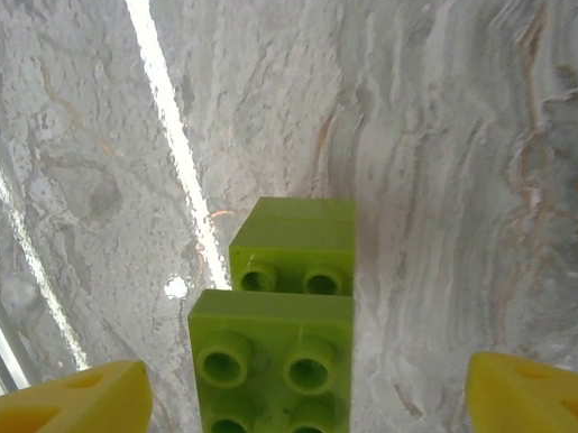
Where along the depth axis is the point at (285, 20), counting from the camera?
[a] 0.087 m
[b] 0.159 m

b

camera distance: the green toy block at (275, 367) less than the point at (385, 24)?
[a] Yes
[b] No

a

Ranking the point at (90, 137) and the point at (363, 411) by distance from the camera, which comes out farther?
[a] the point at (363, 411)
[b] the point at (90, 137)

a

